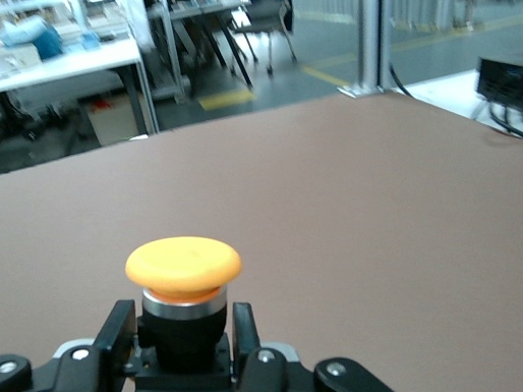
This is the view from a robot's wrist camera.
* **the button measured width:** 1.5 inches.
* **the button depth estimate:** 4.8 inches.
